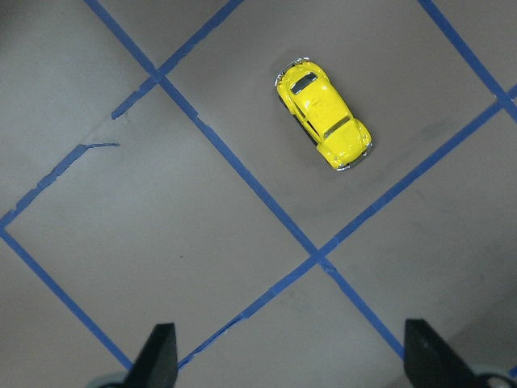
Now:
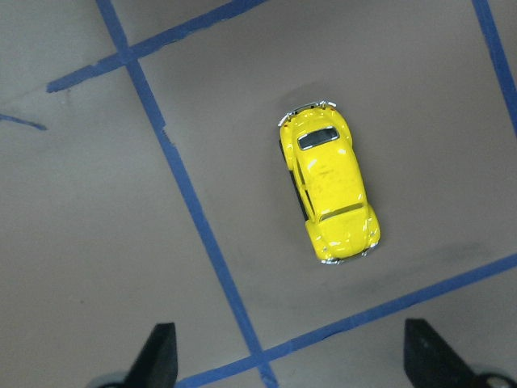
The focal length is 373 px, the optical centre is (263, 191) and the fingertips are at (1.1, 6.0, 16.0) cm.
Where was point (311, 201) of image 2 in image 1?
[313, 127]
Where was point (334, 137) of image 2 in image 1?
[313, 78]
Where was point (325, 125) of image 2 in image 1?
[306, 73]
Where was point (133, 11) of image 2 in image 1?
[151, 45]
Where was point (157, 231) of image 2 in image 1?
[216, 190]
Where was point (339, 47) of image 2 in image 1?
[298, 18]
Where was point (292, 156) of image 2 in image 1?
[290, 103]
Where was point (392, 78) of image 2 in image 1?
[341, 26]
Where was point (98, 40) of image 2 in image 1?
[134, 72]
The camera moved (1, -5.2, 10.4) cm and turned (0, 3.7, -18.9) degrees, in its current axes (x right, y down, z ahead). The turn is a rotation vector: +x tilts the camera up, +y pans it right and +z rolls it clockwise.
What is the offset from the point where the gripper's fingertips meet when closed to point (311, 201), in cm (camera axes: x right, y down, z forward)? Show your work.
In image 1: (313, 127)
Lens distortion: small
With the camera's turn undone = (313, 127) rotated by (0, -3.7, 18.9) degrees = (307, 143)
Disparity in y = 143 − 201 = -58 px
Pixels from centre = 143 − 191 = -48 px
Depth = (focal length × move down − pixels from centre × move ahead) ÷ disparity = (373 × (-5.2) − (-48) × 10.4) ÷ (-58) = (-1939.6 − (-499.2)) ÷ (-58) = -1440.4 ÷ (-58) = 24.8 cm
Right of the camera = (x − centre x) × depth ÷ focal length = (311 − 263) × 24.8 ÷ 373 = 3.2 cm
Down from the camera = (y − centre y) × depth ÷ focal length = (201 − 191) × 24.8 ÷ 373 = 0.7 cm
Offset = (right, down, depth) − fingertips = (3.2, 0.7, 24.8) − (1.1, 6.0, 16.0) = (2.1, -5.3, 8.8) cm
Is that point where the fingertips would close? no
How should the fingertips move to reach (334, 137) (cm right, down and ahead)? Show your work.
In image 1: (313, 78)
Lens distortion: small
With the camera's turn undone = (313, 78) rotated by (0, -3.7, 18.9) degrees = (323, 97)
Disparity in y = 97 − 137 = -40 px
Pixels from centre = 97 − 191 = -94 px
Depth = (focal length × move down − pixels from centre × move ahead) ÷ disparity = (373 × (-5.2) − (-94) × 10.4) ÷ (-40) = (-1939.6 − (-977.6)) ÷ (-40) = -962 ÷ (-40) = 24.1 cm
Right of the camera = (x − centre x) × depth ÷ focal length = (334 − 263) × 24.1 ÷ 373 = 4.6 cm
Down from the camera = (y − centre y) × depth ÷ focal length = (137 − 191) × 24.1 ÷ 373 = -3.5 cm
Offset = (right, down, depth) − fingertips = (4.6, -3.5, 24.1) − (1.1, 6.0, 16.0) = (3.5, -9.5, 8.1) cm
Is that point where the fingertips would close? no
